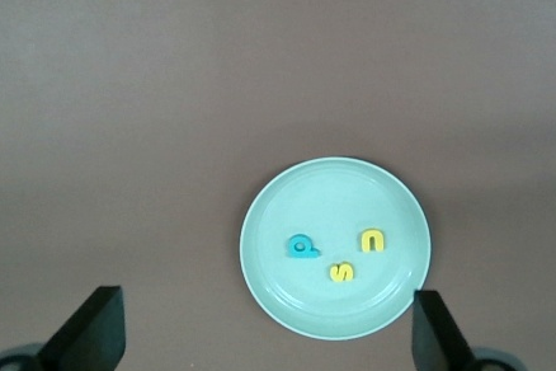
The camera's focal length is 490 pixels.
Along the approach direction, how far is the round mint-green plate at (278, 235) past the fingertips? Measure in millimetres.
The round mint-green plate at (278, 235) is 354 mm ahead.
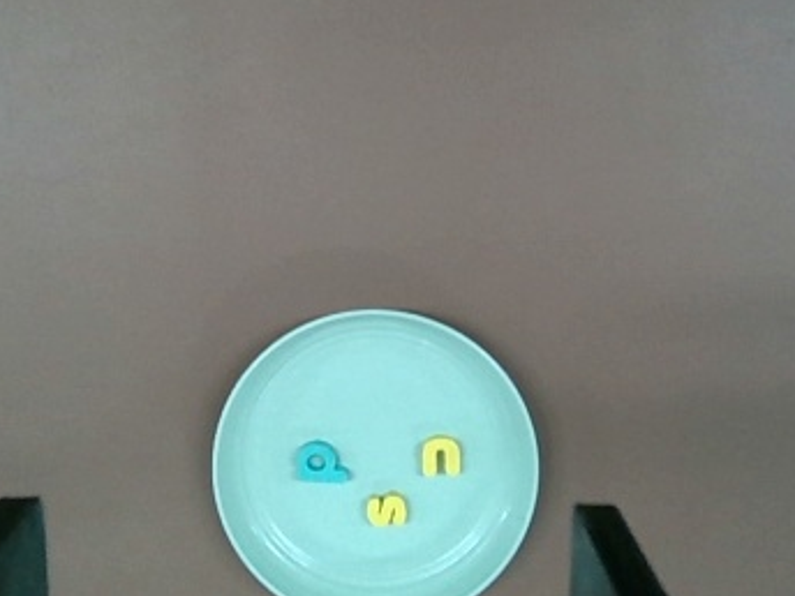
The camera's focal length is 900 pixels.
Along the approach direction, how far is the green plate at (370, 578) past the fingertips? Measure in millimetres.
The green plate at (370, 578) is 373 mm ahead.
